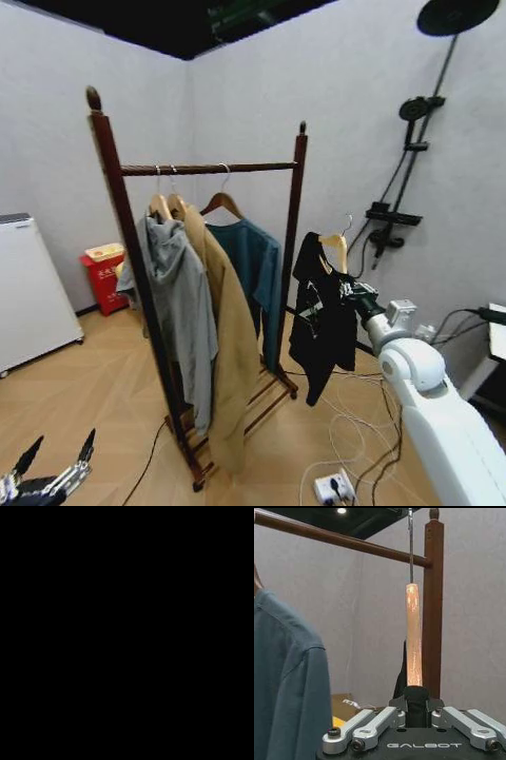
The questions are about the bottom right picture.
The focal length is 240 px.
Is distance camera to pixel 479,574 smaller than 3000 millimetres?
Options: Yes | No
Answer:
Yes
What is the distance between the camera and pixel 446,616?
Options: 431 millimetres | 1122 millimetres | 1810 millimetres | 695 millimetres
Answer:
1122 millimetres
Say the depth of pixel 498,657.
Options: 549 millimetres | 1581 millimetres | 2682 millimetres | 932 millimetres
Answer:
932 millimetres
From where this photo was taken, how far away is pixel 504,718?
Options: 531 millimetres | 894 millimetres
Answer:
894 millimetres
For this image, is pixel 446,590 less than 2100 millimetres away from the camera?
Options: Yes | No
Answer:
Yes
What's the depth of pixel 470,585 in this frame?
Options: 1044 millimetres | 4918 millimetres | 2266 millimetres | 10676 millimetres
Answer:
1044 millimetres
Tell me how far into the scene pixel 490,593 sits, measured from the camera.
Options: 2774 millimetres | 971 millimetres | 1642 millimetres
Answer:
971 millimetres
